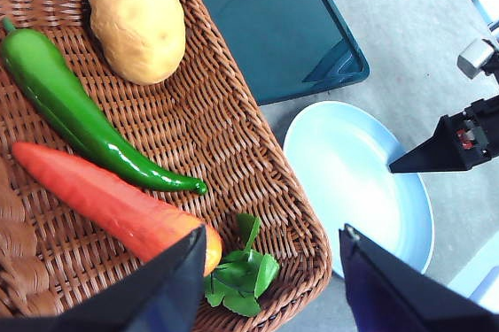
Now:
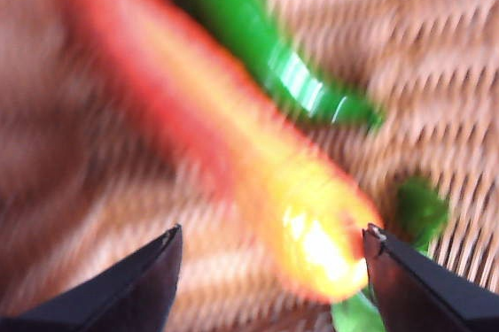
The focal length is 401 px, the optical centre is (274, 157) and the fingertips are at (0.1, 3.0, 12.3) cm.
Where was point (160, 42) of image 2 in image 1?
[71, 173]
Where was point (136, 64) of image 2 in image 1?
[60, 182]
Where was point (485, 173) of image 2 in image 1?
[264, 200]
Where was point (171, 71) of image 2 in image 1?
[78, 181]
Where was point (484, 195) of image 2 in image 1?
[268, 209]
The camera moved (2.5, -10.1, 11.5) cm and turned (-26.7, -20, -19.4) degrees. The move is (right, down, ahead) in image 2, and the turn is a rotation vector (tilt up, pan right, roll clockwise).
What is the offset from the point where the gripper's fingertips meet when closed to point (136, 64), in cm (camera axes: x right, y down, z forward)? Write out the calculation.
Same point in image 1: (60, 182)
Lens distortion: small
Without the rotation = (60, 182) rotated by (26.7, 20, 19.4) degrees = (239, -56)
Parallax in y = -56 - 64 = -120 px
Pixels from centre = -56 - 157 = -213 px
Depth = (focal length * move down - pixels from centre * move ahead) / parallax = (401 * (-10.1) - (-213) * 11.5) / (-120) = (-4050.1 - (-2449.5)) / (-120) = -1600.6 / (-120) = 13.3 cm
Right of the camera = (x - centre x) * depth / focal length = (136 - 274) * 13.3 / 401 = -4.6 cm
Down from the camera = (y - centre y) * depth / focal length = (64 - 157) * 13.3 / 401 = -3.1 cm
Offset = (right, down, depth) - fingertips = (-4.6, -3.1, 13.3) - (0.1, 3.0, 12.3) = (-4.7, -6.1, 1.0) cm
Between the fingers? no
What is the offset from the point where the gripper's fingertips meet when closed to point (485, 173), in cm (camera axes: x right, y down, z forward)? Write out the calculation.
Same point in image 1: (264, 200)
Lens distortion: small
Without the rotation = (264, 200) rotated by (26.7, 20, 19.4) degrees = (432, 25)
Parallax in y = 25 - 173 = -148 px
Pixels from centre = 25 - 157 = -132 px
Depth = (focal length * move down - pixels from centre * move ahead) / parallax = (401 * (-10.1) - (-132) * 11.5) / (-148) = (-4050.1 - (-1518)) / (-148) = -2532.1 / (-148) = 17.1 cm
Right of the camera = (x - centre x) * depth / focal length = (485 - 274) * 17.1 / 401 = 9.0 cm
Down from the camera = (y - centre y) * depth / focal length = (173 - 157) * 17.1 / 401 = 0.7 cm
Offset = (right, down, depth) - fingertips = (9.0, 0.7, 17.1) - (0.1, 3.0, 12.3) = (8.9, -2.3, 4.8) cm
Between the fingers? no
